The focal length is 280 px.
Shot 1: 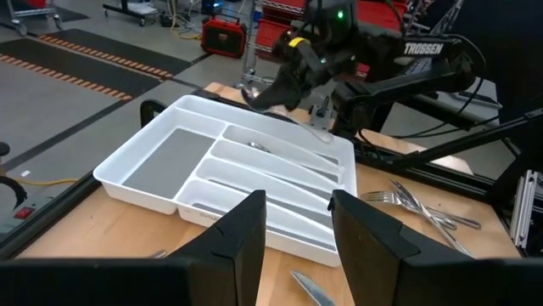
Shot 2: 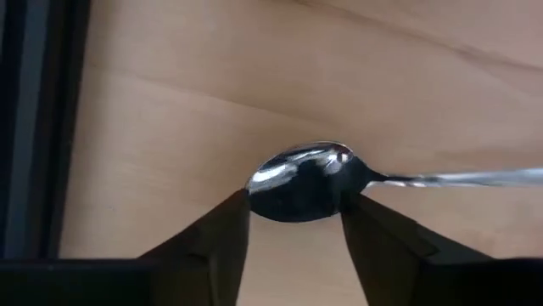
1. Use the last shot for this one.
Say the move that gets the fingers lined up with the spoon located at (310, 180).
0.5 cm right / 0.7 cm up
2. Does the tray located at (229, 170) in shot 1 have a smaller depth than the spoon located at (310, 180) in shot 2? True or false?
False
